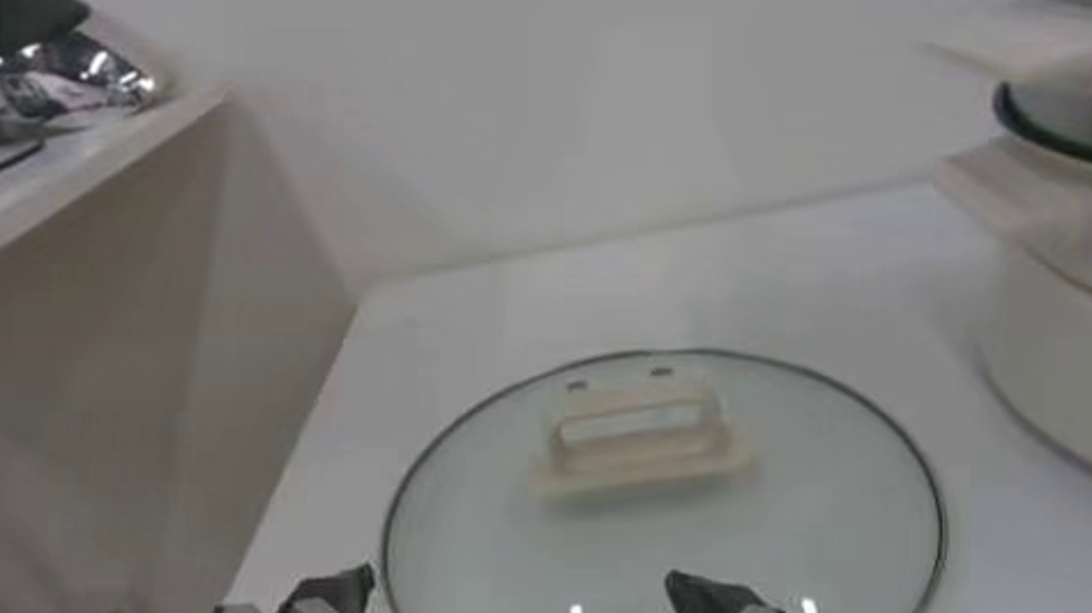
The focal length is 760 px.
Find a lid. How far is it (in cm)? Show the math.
Position in the image: (703, 464)
Opposite edges: (399, 492), (943, 517)
Apparent span = sqrt((943 - 399)^2 + (517 - 492)^2) = 545 px
Physical span: about 28.1 cm
Distance from the camera = focal length * physical span / apparent span = 760 * 28.1 / 545 = 39.2 cm
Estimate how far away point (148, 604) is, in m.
1.031
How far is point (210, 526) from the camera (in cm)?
93.7
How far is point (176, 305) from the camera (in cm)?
76.7
